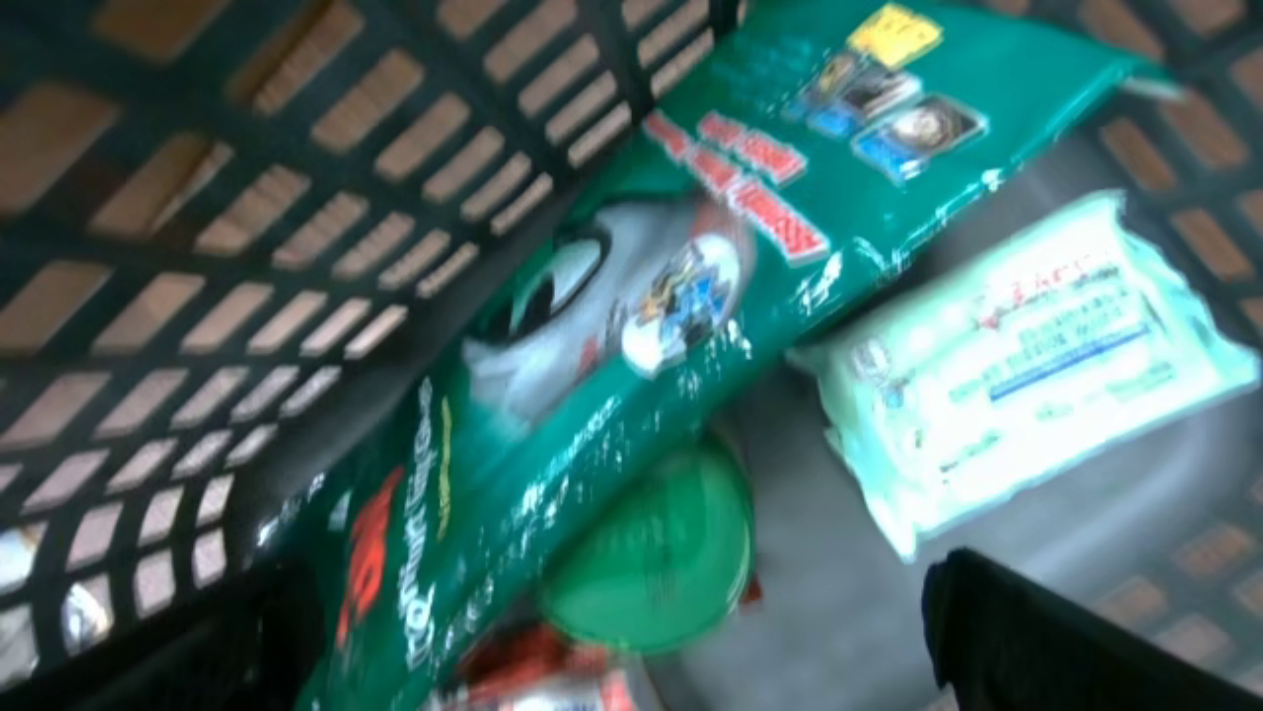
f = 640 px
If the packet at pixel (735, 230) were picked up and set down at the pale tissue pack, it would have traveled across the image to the right.
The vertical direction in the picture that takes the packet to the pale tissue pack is down.
